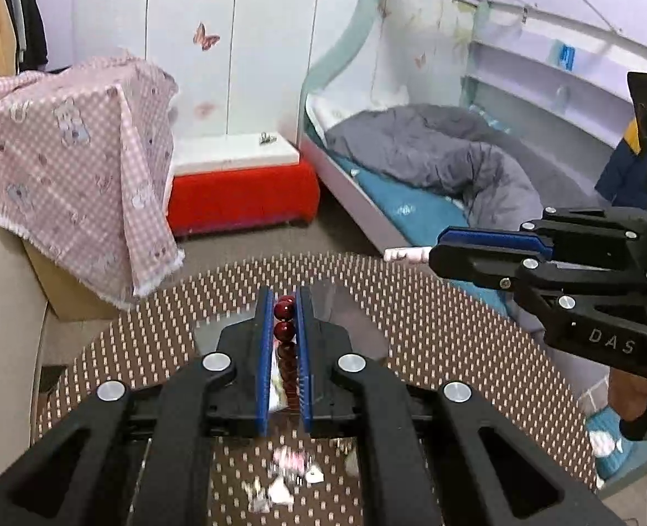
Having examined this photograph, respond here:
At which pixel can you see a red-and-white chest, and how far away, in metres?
(243,197), 1.420 metres

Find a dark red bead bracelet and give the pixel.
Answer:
(283, 321)

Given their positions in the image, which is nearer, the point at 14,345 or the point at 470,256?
the point at 470,256

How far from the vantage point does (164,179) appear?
3.886ft

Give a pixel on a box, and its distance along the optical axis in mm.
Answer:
(65, 290), 927 mm

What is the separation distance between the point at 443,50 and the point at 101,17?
1.844 metres

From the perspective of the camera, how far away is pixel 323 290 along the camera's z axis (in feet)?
1.077

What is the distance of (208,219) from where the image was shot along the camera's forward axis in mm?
1410

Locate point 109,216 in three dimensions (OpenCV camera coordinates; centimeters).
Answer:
(-58.7, -11.4, 80.6)

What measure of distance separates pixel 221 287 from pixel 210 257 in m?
1.099

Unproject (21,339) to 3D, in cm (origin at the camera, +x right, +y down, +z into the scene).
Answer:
(-90.6, 28.4, 72.9)

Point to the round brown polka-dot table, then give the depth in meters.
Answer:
[448,341], 0.372 meters

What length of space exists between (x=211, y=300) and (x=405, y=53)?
5.941 ft

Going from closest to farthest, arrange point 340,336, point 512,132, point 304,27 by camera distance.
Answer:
point 340,336 → point 304,27 → point 512,132

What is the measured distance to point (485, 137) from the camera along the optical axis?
1.392 m

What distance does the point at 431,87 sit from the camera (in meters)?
1.801

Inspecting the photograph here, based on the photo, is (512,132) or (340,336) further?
(512,132)

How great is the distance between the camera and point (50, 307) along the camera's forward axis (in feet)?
3.280

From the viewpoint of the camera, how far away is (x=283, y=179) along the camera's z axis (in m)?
1.450

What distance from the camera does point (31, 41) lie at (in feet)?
2.266

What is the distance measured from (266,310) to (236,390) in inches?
1.35
